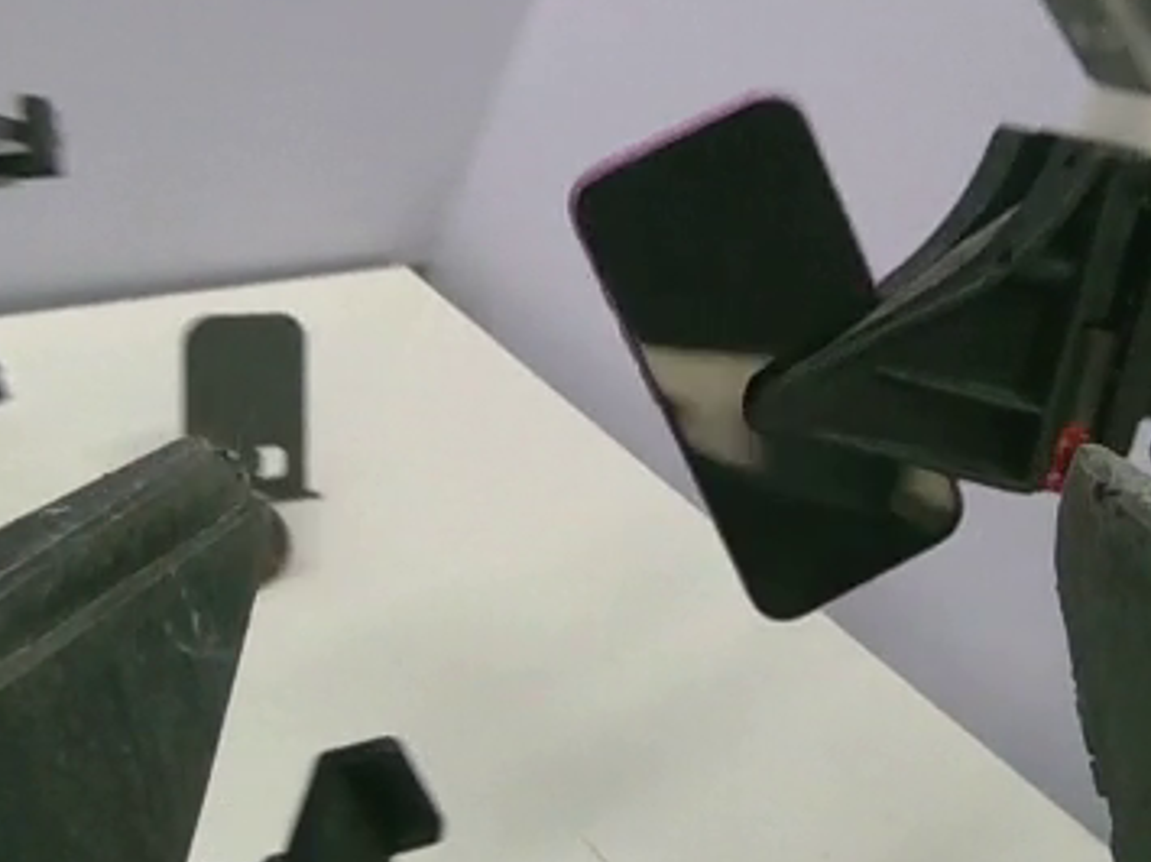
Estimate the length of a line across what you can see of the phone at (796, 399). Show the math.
True span ≈ 14.4 cm
Edges: (671, 137), (881, 576)
Apparent span = √((881 - 671)² + (576 - 137)²) = 487 px
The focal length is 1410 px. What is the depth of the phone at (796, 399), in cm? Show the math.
Distance = focal length · true span / apparent span = 1410 · 14.4 / 487 = 41.7 cm
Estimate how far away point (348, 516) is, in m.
0.828
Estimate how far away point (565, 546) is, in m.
0.893
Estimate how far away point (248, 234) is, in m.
0.999
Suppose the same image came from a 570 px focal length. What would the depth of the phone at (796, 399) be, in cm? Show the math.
Distance = focal length · true span / apparent span = 570 · 14.4 / 487 = 16.9 cm
